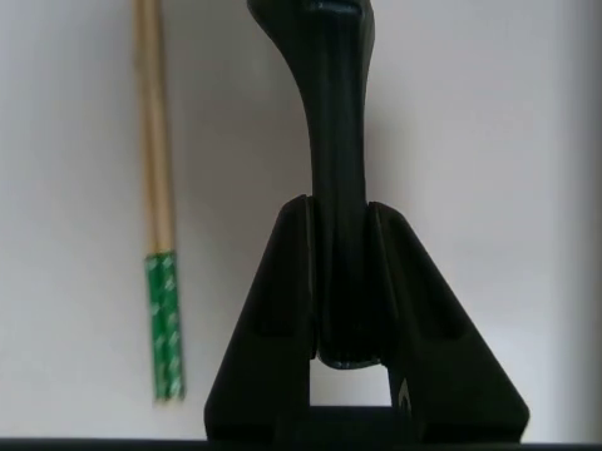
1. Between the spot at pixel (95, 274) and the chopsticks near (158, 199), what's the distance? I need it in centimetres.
I get 4.8 cm.
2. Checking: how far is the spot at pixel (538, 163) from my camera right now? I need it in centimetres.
20.5 cm or so.
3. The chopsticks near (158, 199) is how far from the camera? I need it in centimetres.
About 19.9 cm from the camera.
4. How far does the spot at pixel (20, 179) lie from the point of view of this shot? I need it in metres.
It's 0.199 m away.
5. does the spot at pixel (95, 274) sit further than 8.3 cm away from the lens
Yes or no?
Yes
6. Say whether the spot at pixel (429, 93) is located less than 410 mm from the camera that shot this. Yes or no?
Yes
